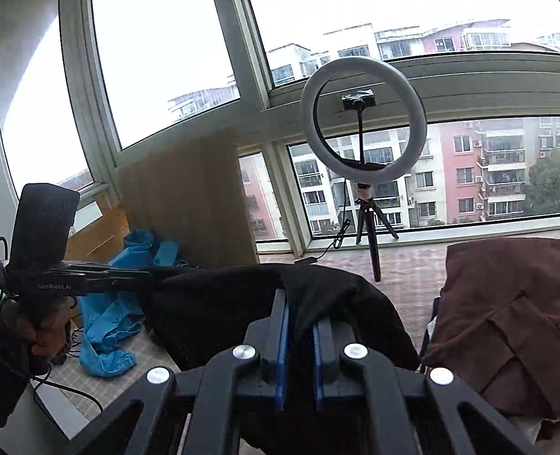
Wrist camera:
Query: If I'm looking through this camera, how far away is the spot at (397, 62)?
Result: 20.4 inches
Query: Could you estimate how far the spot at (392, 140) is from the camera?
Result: 24.5 inches
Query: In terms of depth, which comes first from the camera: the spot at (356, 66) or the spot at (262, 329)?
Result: The spot at (262, 329)
